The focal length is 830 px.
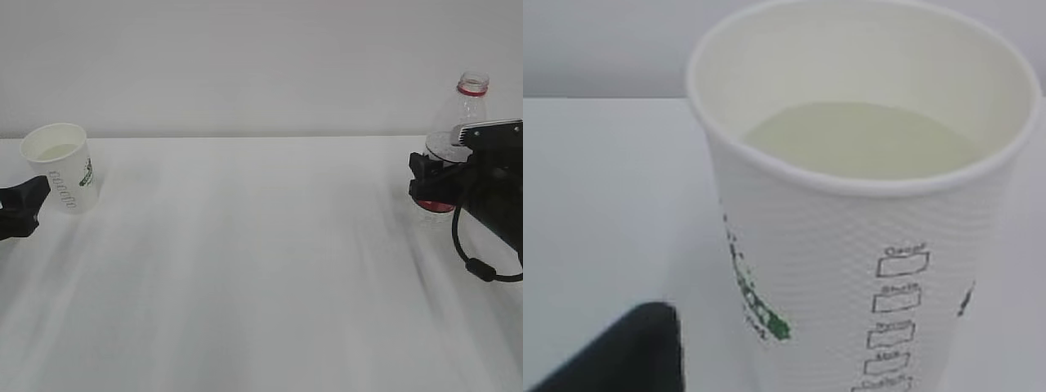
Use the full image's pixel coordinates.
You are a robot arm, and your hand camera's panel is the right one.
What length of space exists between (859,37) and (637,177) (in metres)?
0.151

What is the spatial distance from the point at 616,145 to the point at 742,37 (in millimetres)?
170

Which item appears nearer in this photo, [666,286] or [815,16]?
[815,16]

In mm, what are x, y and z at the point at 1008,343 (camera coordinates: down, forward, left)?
(50, 280, -75)

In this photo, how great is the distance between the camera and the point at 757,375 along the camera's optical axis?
253 mm

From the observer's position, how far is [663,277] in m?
0.310

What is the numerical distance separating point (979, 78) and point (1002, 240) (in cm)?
11.7

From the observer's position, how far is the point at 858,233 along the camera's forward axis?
17.1cm

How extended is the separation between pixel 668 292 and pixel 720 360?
0.038 meters

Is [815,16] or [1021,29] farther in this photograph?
[1021,29]

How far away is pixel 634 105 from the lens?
402 mm

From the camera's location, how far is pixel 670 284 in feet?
1.008

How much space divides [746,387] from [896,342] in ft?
0.261

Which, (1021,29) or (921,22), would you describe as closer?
(921,22)

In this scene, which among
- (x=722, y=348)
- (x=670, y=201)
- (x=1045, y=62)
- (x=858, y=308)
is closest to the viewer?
(x=858, y=308)

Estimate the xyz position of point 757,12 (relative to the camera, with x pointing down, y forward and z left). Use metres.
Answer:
(-0.049, 0.221, 0.007)

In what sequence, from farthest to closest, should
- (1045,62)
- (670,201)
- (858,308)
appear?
(1045,62)
(670,201)
(858,308)

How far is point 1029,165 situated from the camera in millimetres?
359

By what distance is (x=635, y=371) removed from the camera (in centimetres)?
10.6

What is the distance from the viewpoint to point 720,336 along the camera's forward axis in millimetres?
287

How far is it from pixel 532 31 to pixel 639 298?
17.3 centimetres

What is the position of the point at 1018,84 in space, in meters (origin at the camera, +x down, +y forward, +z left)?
(-0.028, 0.203, -0.058)

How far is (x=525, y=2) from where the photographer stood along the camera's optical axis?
0.403m
